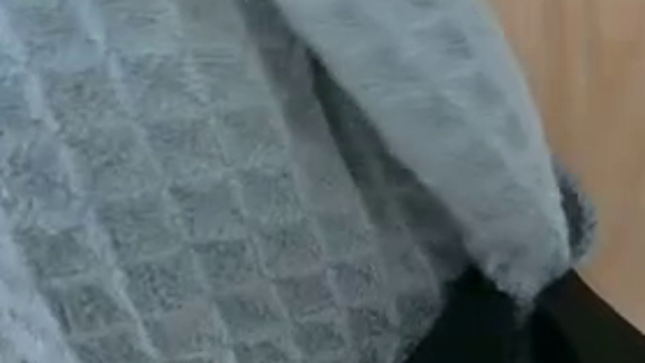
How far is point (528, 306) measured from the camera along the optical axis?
85 mm

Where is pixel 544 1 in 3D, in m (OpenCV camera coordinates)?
(0.033, -0.027, 0.106)

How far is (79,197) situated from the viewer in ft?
0.345

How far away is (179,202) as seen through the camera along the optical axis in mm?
104

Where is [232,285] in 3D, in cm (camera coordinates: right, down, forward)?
(-1.2, 1.4, 10.8)

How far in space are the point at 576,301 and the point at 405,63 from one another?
0.037 metres

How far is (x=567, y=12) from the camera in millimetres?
106

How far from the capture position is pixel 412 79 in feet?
0.320

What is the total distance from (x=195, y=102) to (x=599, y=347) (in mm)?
59

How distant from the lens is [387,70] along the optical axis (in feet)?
0.321

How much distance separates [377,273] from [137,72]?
0.137ft

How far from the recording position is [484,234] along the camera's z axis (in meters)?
0.099

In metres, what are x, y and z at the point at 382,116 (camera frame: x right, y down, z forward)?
(0.008, -0.009, 0.098)

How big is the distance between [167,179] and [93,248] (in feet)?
0.047

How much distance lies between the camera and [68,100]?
0.102 meters

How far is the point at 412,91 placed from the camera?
98 mm

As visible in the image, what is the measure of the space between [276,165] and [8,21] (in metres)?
0.039

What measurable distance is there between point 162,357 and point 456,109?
0.055m
